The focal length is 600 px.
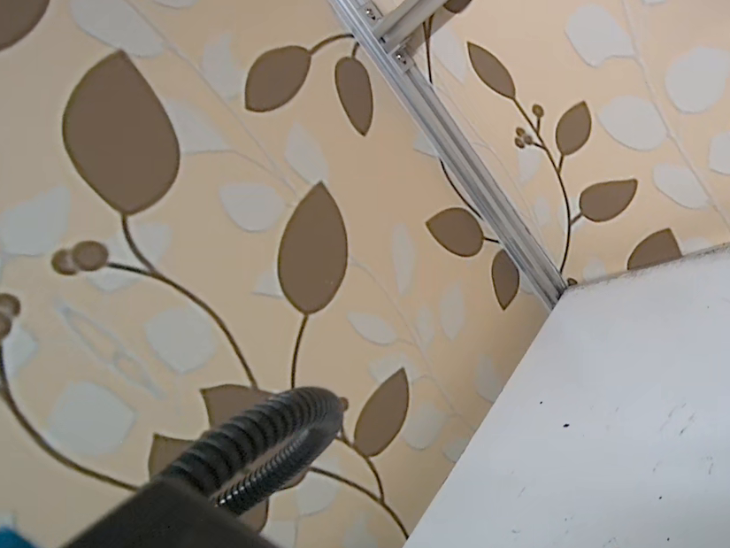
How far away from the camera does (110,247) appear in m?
0.677

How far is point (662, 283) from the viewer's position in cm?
66.7

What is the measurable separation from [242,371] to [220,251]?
0.121m

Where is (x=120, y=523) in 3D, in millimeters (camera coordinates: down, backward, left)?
(31, -92, 29)

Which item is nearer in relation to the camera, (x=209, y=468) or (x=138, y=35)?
(x=209, y=468)

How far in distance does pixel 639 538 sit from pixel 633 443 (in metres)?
0.101

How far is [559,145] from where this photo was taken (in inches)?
29.57

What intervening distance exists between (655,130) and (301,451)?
2.064 feet

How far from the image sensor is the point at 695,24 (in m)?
0.543

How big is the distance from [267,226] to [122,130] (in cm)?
15.2

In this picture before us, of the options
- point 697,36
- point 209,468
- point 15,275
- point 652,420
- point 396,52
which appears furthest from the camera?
point 396,52

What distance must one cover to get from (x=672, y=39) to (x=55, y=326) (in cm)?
63.8

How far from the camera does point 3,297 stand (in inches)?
25.03

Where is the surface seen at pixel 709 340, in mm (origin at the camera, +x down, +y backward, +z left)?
(61, -519, -336)

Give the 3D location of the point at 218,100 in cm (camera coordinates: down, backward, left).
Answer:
(-17.6, -75.3, 14.3)

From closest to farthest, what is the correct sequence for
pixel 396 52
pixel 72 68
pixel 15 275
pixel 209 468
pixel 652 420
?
pixel 209 468 < pixel 652 420 < pixel 15 275 < pixel 72 68 < pixel 396 52

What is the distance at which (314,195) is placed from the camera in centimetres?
78.0

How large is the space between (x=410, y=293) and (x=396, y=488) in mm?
233

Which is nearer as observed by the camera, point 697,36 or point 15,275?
point 697,36

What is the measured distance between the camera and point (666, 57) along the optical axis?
583mm

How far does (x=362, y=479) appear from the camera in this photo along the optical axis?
28.98 inches

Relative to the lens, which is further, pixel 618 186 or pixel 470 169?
pixel 470 169

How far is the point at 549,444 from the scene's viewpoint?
23.30 inches
